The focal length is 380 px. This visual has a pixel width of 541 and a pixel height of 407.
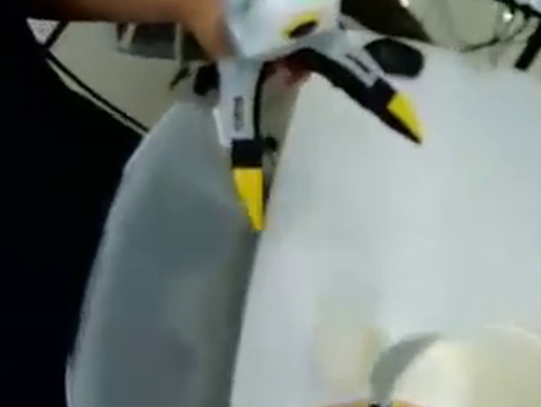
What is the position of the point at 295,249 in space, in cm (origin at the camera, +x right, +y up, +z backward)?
(2.9, -5.4, -44.6)

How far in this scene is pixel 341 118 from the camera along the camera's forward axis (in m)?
0.505

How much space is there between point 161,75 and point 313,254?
56.09 inches

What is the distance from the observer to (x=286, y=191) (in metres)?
0.474

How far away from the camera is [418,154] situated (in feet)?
1.551

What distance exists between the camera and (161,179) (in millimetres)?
368

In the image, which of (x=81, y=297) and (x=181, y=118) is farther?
(x=181, y=118)

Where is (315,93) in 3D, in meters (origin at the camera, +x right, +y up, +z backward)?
(0.058, 0.157, -0.526)

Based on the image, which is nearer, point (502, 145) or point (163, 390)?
point (163, 390)

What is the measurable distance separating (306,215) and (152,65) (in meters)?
1.454

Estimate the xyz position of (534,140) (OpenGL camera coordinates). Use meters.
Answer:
(0.386, 0.106, -0.462)

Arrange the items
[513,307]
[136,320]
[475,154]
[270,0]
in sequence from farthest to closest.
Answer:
[475,154] > [513,307] > [136,320] > [270,0]

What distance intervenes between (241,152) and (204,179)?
0.147m

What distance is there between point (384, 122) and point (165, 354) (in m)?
0.320

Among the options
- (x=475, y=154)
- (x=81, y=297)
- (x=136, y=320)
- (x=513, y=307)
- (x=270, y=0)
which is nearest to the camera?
(x=270, y=0)

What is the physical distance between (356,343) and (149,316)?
0.228 meters

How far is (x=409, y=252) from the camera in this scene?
426mm

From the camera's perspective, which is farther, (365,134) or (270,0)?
(365,134)

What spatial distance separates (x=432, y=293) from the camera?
0.404 meters

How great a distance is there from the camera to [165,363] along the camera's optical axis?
37.6 cm

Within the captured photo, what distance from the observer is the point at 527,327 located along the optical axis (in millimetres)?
369

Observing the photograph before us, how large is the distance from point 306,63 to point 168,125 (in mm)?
147

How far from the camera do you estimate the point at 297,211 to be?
0.462 meters
